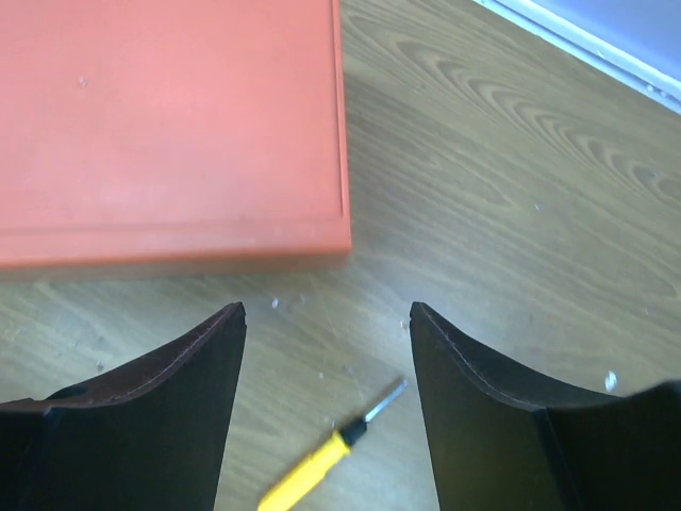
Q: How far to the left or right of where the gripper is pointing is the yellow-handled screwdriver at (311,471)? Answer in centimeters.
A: left by 1.7
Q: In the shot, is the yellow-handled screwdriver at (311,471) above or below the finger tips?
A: below
